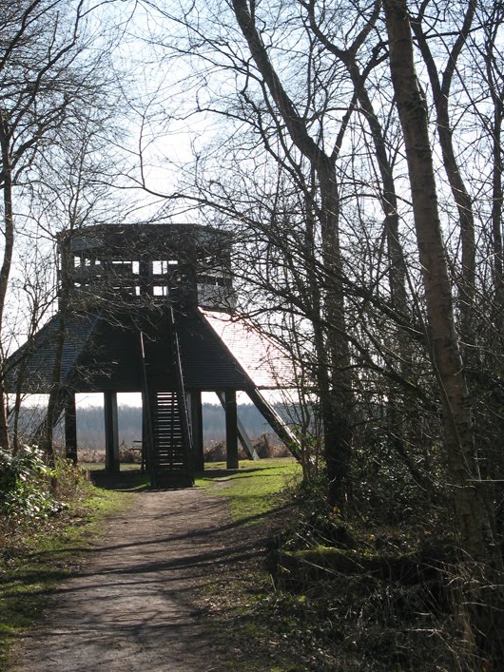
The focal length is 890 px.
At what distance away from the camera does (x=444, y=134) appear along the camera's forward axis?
8888mm

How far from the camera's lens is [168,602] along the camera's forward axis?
8610mm

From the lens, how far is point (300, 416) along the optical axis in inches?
483

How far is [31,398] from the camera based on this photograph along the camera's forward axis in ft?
54.8

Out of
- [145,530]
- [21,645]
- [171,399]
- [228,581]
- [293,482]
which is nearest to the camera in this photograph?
[21,645]

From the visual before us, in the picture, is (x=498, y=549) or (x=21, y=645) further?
(x=21, y=645)

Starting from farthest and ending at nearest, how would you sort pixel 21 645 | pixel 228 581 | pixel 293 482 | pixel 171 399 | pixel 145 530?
1. pixel 171 399
2. pixel 293 482
3. pixel 145 530
4. pixel 228 581
5. pixel 21 645

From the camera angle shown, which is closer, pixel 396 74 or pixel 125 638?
pixel 396 74

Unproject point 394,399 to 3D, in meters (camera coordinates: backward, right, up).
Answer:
(-7.00, 1.10, -0.49)

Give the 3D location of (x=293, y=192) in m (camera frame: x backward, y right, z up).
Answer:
(-7.57, 0.36, 1.23)

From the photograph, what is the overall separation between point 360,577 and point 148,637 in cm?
178

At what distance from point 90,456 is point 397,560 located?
26827 millimetres

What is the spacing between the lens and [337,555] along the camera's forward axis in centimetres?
808

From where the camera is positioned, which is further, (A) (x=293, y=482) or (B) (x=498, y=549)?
(A) (x=293, y=482)

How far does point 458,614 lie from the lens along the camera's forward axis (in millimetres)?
5467

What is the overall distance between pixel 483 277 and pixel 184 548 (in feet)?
20.7

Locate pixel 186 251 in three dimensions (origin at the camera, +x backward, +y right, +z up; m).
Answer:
(-8.34, -0.62, 0.80)

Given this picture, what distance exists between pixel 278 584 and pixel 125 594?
5.00 ft

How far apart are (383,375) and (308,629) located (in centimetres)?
208

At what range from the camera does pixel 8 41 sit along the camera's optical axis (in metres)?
14.5

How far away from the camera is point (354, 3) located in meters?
6.98

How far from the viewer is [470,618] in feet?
18.6

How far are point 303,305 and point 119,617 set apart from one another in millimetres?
3508
